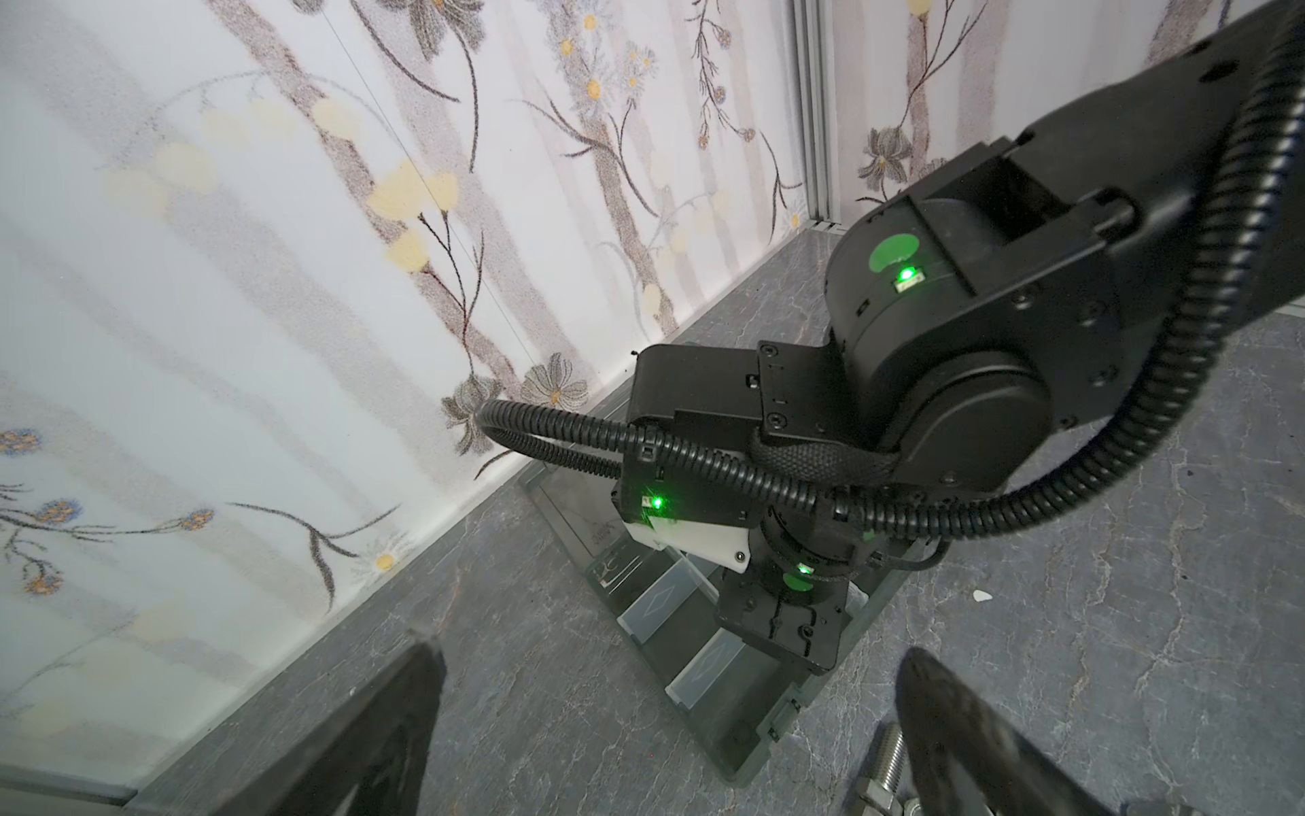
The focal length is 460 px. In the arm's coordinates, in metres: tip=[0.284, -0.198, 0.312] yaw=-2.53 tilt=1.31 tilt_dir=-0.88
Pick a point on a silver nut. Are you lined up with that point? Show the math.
Silver nut: pixel (872, 791)
Where the gripper would land if lowered vertically: below the image
Offset right in the image ~ 0.054 m
Offset up in the image ~ 0.023 m
Image right, in the arm's axes = (cos(yaw), sin(yaw)) = (cos(-2.53), sin(-2.53)) = (-0.819, -0.574)
Image up, in the arm's axes = (-sin(yaw), cos(yaw)) = (0.574, -0.819)
Move = offset right * image right + offset up * image up = 0.054 * (-0.819, -0.574) + 0.023 * (0.574, -0.819) = (-0.031, -0.050) m
Goal = tip + move = (0.284, -0.198) + (-0.031, -0.050) = (0.253, -0.248) m
Length of the move = sqrt((-0.031)**2 + (-0.050)**2) = 0.059 m
Lined up (within 0.02 m)? 0.059 >= 0.02, so no
